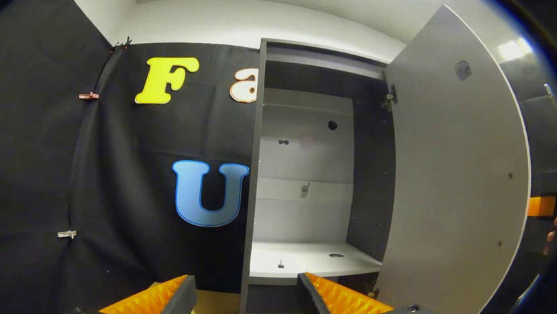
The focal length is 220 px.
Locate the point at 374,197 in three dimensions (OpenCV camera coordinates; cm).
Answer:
(29.2, 12.9, 59.1)

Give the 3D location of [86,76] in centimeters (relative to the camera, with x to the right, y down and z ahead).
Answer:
(-86.9, -47.2, 63.6)

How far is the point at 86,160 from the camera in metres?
0.658

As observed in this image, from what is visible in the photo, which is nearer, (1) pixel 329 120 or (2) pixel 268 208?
(2) pixel 268 208

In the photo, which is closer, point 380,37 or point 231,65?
point 231,65

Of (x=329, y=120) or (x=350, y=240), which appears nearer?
(x=350, y=240)

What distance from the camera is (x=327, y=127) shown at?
0.783 m

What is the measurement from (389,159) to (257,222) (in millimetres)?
476

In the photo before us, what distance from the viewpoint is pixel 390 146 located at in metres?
0.531

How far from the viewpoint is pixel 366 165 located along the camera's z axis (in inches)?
26.42

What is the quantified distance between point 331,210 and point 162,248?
2.318 feet

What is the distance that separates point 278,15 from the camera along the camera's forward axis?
3.734 ft

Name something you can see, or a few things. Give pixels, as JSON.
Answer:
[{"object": "cabinet door", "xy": [455, 186]}]

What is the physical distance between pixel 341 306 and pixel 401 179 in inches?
18.21

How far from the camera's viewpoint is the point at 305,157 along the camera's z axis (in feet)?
2.459

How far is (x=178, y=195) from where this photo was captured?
0.780 metres

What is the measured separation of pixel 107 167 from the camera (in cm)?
70.6

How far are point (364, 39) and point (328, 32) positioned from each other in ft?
0.978
